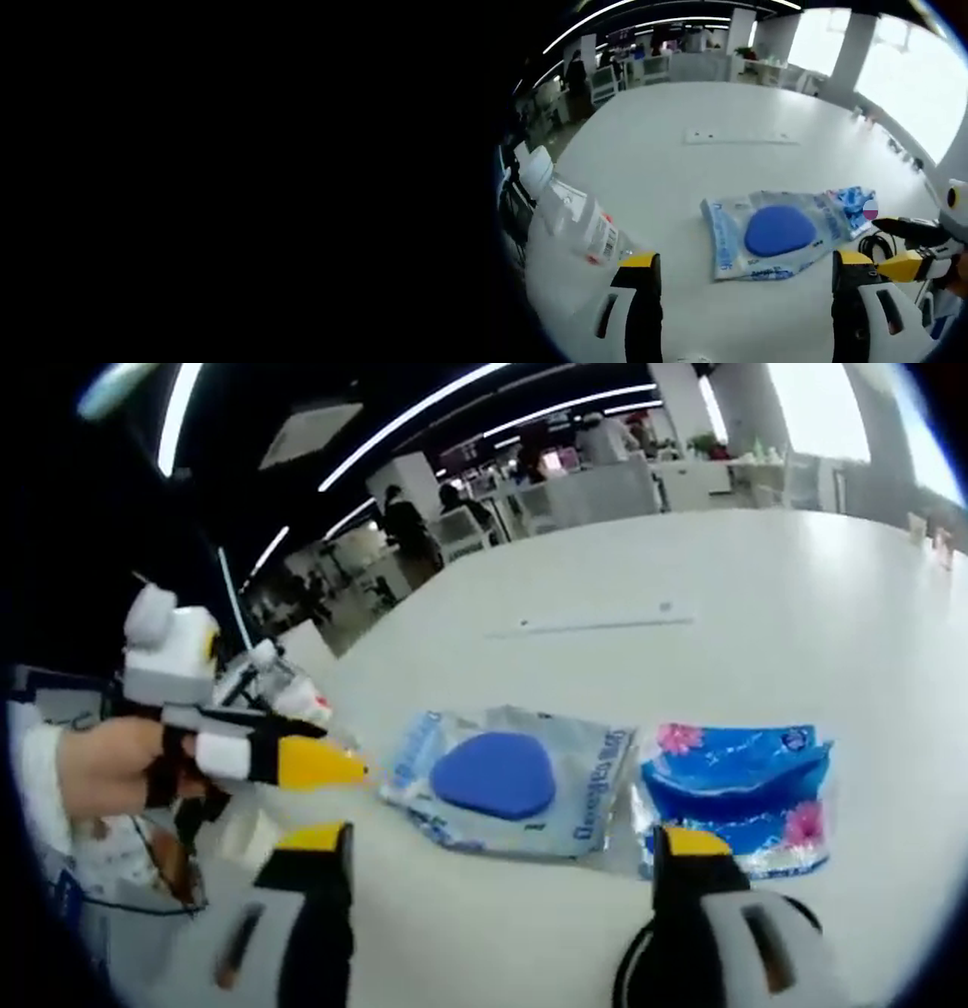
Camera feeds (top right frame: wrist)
Which is nearer to us in this shot, the blue floral-print pack at (855,204) or the long flat white strip at (741,137)? Use a full sentence.

Of the blue floral-print pack at (855,204) and the long flat white strip at (741,137), the lower depth value goes to the blue floral-print pack.

Which is nearer to us in this shot, the blue sponge at (775,234) or the white table at (711,106)? Use a full sentence.

Of the blue sponge at (775,234) and the white table at (711,106), the lower depth value goes to the blue sponge.

Which is nearer to us in this shot, the spot at pixel (664,117) or the spot at pixel (841,108)? Use a full sentence.

Of the spot at pixel (664,117) and the spot at pixel (841,108), the lower depth value goes to the spot at pixel (664,117).

Which is nearer to us in this shot, the spot at pixel (698,98) or the spot at pixel (706,146)? Use a full sentence.

Of the spot at pixel (698,98) and the spot at pixel (706,146), the lower depth value goes to the spot at pixel (706,146).

